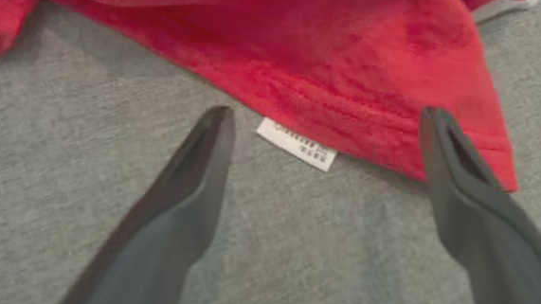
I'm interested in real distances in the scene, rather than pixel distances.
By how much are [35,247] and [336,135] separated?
3.46 inches

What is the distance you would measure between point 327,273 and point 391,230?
24 mm

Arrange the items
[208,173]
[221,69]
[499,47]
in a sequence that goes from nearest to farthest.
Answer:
[208,173]
[221,69]
[499,47]

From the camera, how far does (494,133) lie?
0.141m

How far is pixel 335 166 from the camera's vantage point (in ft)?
0.476

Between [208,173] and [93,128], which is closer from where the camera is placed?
[208,173]

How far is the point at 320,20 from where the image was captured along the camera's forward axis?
0.128 meters

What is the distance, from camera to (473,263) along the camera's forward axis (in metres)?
0.079

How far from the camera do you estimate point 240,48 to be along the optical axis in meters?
0.146

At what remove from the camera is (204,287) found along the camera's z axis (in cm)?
13.0

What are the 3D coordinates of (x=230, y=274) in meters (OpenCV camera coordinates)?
(-0.010, 0.033, 0.132)

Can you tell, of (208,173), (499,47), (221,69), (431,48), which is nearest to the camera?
(208,173)

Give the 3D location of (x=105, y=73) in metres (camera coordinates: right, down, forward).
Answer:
(-0.052, -0.025, 0.148)

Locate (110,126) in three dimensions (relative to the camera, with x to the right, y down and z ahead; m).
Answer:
(-0.047, -0.008, 0.142)

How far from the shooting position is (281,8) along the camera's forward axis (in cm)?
13.0

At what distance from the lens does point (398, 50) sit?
126 mm

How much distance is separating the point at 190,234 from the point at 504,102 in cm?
12.8

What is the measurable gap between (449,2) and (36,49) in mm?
126

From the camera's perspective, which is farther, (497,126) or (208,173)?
(497,126)

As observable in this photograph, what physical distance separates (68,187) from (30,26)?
5.7cm

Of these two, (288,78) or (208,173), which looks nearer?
(208,173)

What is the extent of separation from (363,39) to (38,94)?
0.099 meters

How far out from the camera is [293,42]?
0.136 metres
